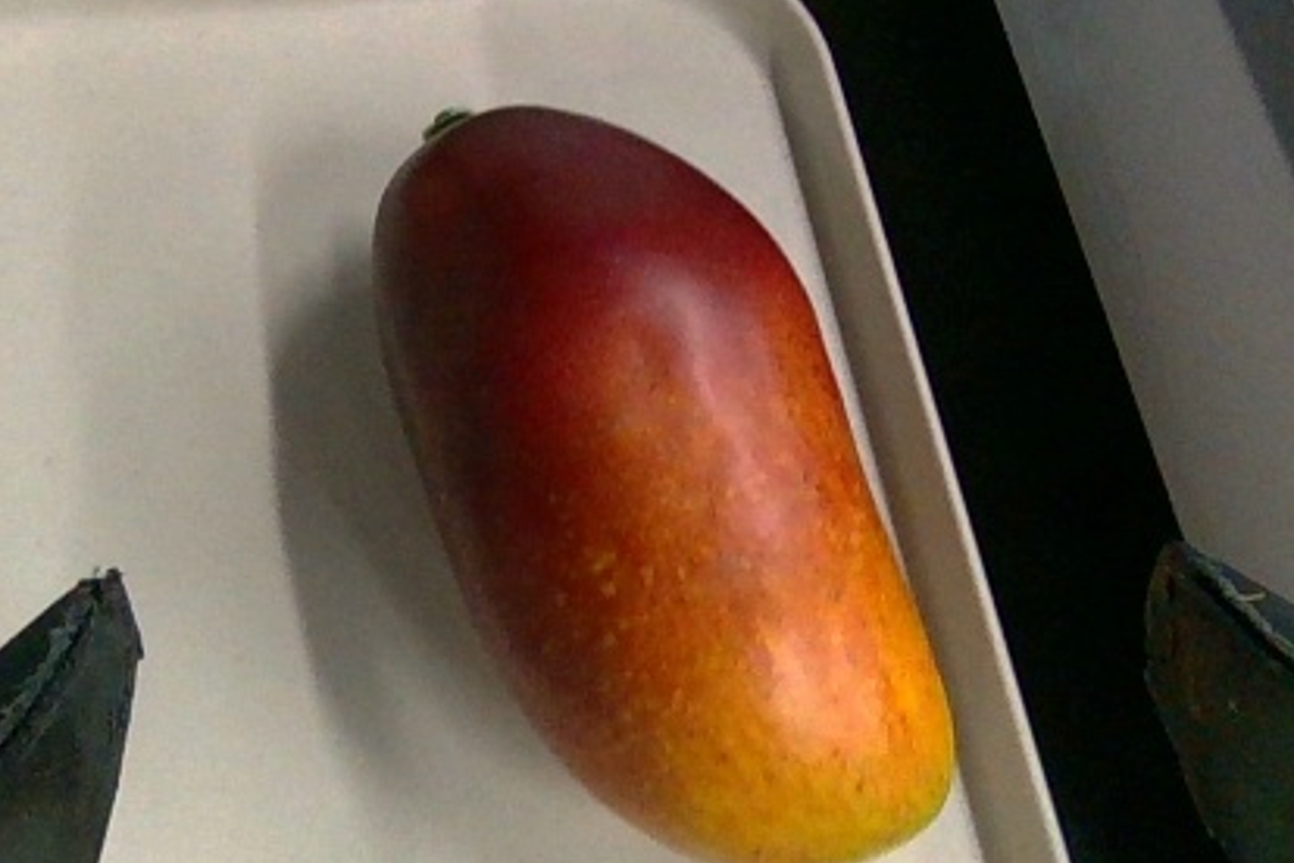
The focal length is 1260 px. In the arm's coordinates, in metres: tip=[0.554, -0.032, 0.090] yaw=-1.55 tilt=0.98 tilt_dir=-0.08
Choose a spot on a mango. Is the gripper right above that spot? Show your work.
Mango: pixel (654, 479)
Going straight down, the gripper lands at: (536, 702)
Offset right in the picture ≈ 0.012 m
Offset up in the picture ≈ 0.024 m
Picture right, in the arm's axes = (cos(yaw), sin(yaw)) = (cos(-1.55), sin(-1.55)) = (0.021, -1.000)
Picture up, in the arm's axes = (-sin(yaw), cos(yaw)) = (1.000, 0.021)
Move = offset right × picture right + offset up × picture up = 0.012 × (0.021, -1.000) + 0.024 × (1.000, 0.021) = (0.024, -0.011) m
New position = tip + move = (0.554, -0.032) + (0.024, -0.011) = (0.578, -0.043) m
Length of the move = √(0.024² + (-0.011)²) = 0.026 m
Lined up (within 0.02 m)? 0.026 ≥ 0.02, so no
